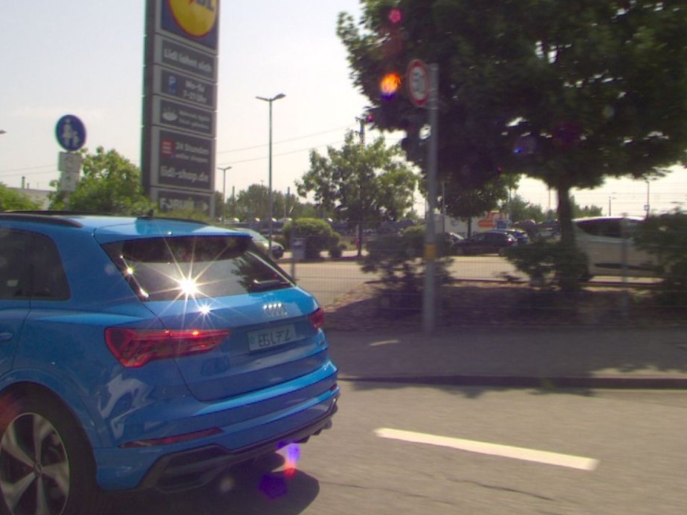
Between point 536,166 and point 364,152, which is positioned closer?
point 536,166

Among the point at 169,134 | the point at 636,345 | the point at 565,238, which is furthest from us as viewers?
the point at 169,134

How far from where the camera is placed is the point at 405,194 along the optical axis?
117ft

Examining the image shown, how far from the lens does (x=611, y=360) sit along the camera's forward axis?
7899mm

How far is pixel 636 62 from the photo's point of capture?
1008 cm

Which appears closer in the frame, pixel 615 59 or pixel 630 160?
pixel 615 59

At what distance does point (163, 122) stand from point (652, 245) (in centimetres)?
996

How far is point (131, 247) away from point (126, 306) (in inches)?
13.1

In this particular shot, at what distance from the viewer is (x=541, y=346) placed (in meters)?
8.76

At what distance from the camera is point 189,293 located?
132 inches

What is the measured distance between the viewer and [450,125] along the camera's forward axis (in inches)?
451

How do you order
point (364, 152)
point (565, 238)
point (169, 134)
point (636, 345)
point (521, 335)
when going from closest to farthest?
point (636, 345) → point (521, 335) → point (565, 238) → point (169, 134) → point (364, 152)

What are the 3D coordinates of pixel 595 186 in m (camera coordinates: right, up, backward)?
(3.73, 1.03, -10.85)

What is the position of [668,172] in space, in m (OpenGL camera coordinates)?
(5.55, 1.41, -12.53)

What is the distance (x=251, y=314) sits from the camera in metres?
3.31

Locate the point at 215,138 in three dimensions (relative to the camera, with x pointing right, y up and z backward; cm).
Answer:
(-305, 271, -1714)

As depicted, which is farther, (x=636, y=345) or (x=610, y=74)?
(x=610, y=74)

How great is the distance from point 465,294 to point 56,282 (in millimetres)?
9786

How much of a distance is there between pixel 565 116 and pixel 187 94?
30.0 ft

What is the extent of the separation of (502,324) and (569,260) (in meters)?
1.35

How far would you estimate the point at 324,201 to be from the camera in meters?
36.1

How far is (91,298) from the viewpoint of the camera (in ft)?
11.8

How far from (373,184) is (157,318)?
30582 millimetres
